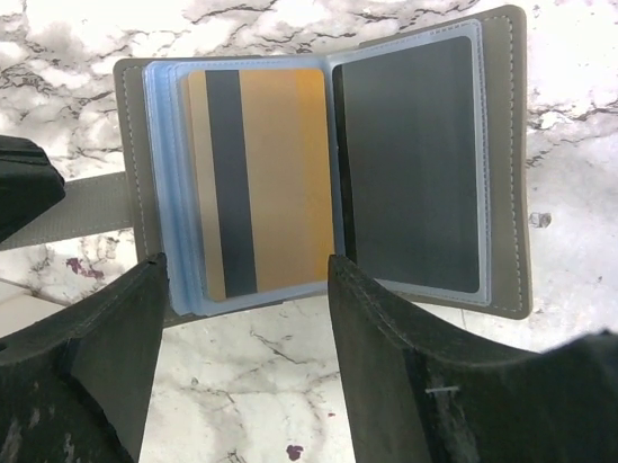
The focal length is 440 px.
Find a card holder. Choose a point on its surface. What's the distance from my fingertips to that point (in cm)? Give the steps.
Where the fingertips would meet: pixel (246, 266), depth ≈ 14.9 cm
Card holder: pixel (271, 165), depth ≈ 16.8 cm
Ahead = object depth - fingertip depth = 16.8 - 14.9 = 1.9 cm
Right of the fingertips ≈ 0.9 cm
Down from the fingertips ≈ -3.6 cm
Total distance = √(ahead² + right² + down²) = √(1.9² + 0.9² + (-3.6)²) = 4.2 cm
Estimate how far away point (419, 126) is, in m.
0.153
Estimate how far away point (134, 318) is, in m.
0.111
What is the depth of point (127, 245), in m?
0.230
